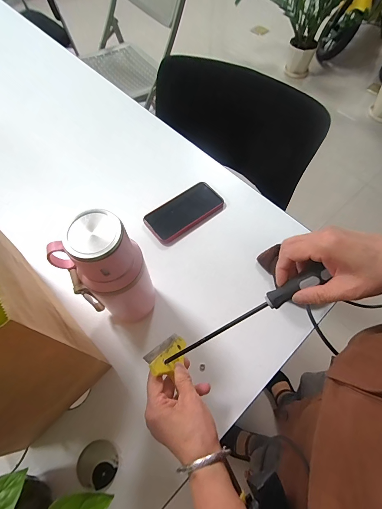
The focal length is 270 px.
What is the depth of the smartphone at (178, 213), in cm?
56.0
